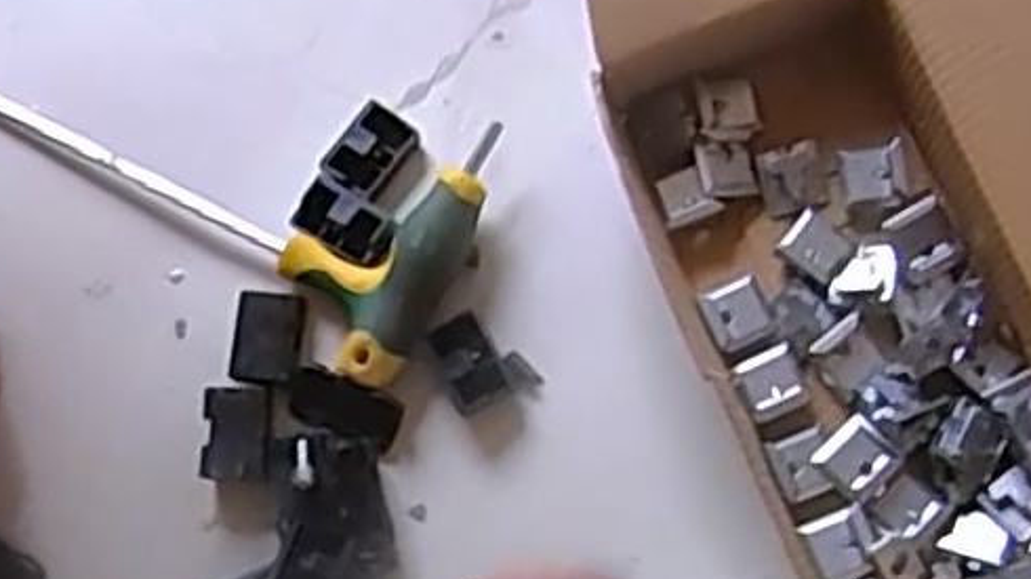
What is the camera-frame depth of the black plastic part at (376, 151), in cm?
40.7
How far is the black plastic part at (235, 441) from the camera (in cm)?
39.0
